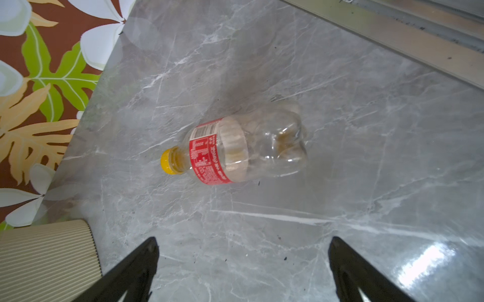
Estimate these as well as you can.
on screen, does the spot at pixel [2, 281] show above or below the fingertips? Below.
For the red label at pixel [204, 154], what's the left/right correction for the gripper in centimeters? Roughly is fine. Left: 3 cm.
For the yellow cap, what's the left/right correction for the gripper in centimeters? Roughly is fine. Left: 8 cm.
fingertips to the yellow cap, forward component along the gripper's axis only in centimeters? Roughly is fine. 11 cm.
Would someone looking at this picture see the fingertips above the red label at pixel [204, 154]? No.
